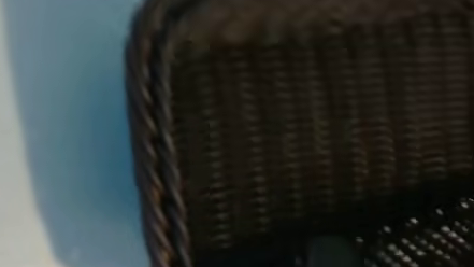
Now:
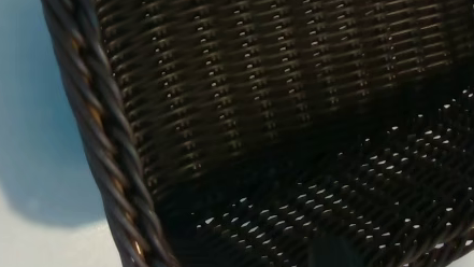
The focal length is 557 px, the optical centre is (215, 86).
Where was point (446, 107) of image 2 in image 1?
[464, 206]
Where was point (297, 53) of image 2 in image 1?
[330, 143]
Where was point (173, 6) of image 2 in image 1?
[225, 92]
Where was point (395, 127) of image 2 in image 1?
[414, 220]
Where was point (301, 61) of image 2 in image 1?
[333, 151]
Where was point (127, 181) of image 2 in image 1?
[176, 255]
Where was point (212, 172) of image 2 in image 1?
[241, 243]
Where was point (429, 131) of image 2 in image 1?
[446, 228]
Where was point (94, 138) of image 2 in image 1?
[153, 215]
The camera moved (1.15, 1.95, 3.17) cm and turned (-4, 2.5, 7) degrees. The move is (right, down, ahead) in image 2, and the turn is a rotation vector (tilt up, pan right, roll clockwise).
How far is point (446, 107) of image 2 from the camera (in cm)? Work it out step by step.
Same point in image 1: (464, 206)
Lens distortion: small
Corrected for the turn = (464, 206) rotated by (4, -2.5, -7) degrees = (443, 135)
Parallax in y = 135 - 107 = 28 px
Pixels from centre = 135 - 86 = 49 px
Depth = (focal length * move down - pixels from centre * move ahead) / parallax = (557 * 1.95 - 49 * 3.17) / 28 = (1086.15 - 155.33) / 28 = 930.82 / 28 = 33.2 cm
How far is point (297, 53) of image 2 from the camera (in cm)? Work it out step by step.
Same point in image 1: (330, 143)
Lens distortion: small
Corrected for the turn = (330, 143) rotated by (4, -2.5, -7) degrees = (308, 91)
Parallax in y = 91 - 53 = 38 px
Pixels from centre = 91 - 86 = 5 px
Depth = (focal length * move down - pixels from centre * move ahead) / parallax = (557 * 1.95 - 5 * 3.17) / 38 = (1086.15 - 15.85) / 38 = 1070.3 / 38 = 28.2 cm
